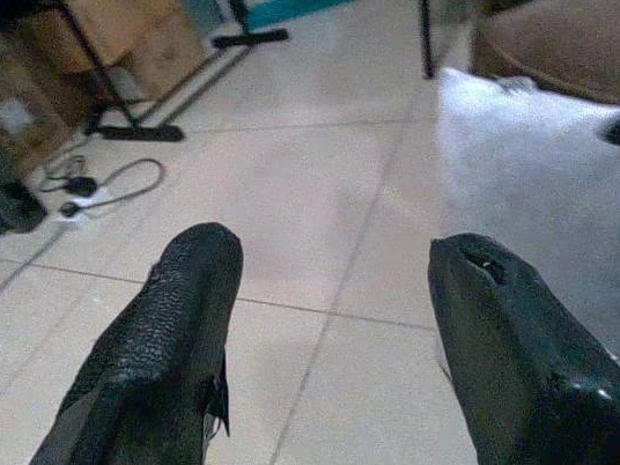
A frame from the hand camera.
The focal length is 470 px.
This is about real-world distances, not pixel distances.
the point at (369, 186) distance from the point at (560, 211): 62.4 cm
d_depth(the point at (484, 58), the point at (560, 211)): 18.9 cm
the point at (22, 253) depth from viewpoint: 118.0 cm
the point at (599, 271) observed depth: 37.6 cm
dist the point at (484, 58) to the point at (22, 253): 115.5 cm
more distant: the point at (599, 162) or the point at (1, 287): The point at (1, 287)
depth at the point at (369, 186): 99.4 cm
